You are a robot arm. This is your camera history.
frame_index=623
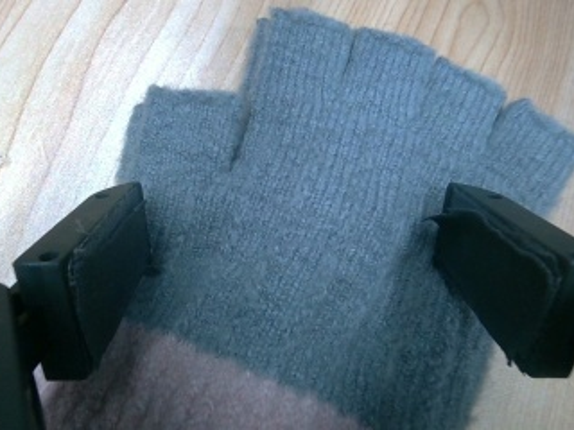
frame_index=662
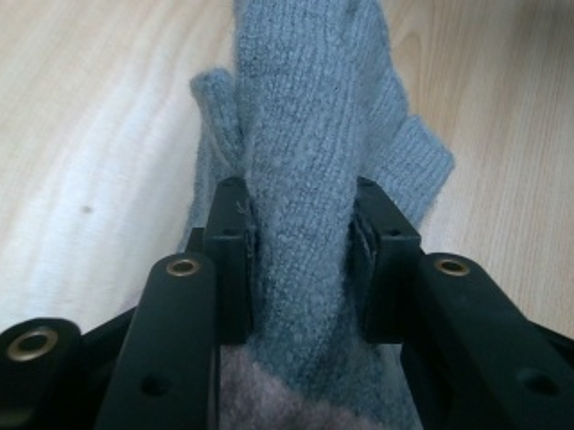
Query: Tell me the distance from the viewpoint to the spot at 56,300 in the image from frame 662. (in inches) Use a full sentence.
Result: Relative to the camera, the spot at 56,300 in the image from frame 662 sits at a depth of 6.3 inches.
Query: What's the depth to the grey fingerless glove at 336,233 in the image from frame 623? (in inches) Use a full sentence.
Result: Relative to the camera, the grey fingerless glove at 336,233 in the image from frame 623 sits at a depth of 3.7 inches.
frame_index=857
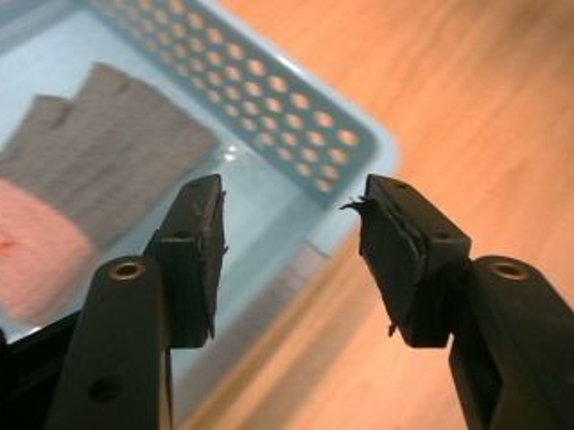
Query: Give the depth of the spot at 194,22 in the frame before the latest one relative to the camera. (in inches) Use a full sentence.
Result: Along the camera's viewing axis, the spot at 194,22 in the frame before the latest one is 8.4 inches out.
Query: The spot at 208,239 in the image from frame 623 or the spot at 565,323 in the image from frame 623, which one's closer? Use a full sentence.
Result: Comparing the spot at 565,323 in the image from frame 623 with the spot at 208,239 in the image from frame 623, the nearer to the camera is the spot at 565,323 in the image from frame 623.
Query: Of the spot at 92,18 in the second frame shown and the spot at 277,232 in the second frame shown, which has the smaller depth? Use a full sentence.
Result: Of the spot at 92,18 in the second frame shown and the spot at 277,232 in the second frame shown, nearest the camera position is the spot at 277,232 in the second frame shown.
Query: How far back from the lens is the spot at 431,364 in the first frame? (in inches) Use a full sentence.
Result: The image puts the spot at 431,364 in the first frame at a depth of 3.6 inches.
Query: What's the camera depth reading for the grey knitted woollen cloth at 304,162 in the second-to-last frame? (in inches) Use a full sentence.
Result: The range from the camera to the grey knitted woollen cloth at 304,162 in the second-to-last frame is 3.8 inches.
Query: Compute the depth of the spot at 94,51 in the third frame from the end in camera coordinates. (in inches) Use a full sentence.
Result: Measured from the camera, the spot at 94,51 in the third frame from the end is 4.8 inches away.
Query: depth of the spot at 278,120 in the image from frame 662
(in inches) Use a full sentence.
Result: The z-distance from the camera to the spot at 278,120 in the image from frame 662 is 3.9 inches.
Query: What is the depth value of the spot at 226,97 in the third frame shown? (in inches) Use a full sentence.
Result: The range from the camera to the spot at 226,97 in the third frame shown is 9.6 inches.
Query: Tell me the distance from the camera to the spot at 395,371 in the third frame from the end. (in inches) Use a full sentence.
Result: The spot at 395,371 in the third frame from the end appears at a camera distance of 3.5 inches.
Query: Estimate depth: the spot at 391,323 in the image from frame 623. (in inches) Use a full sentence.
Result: The estimated depth of the spot at 391,323 in the image from frame 623 from the camera is 3.6 inches.
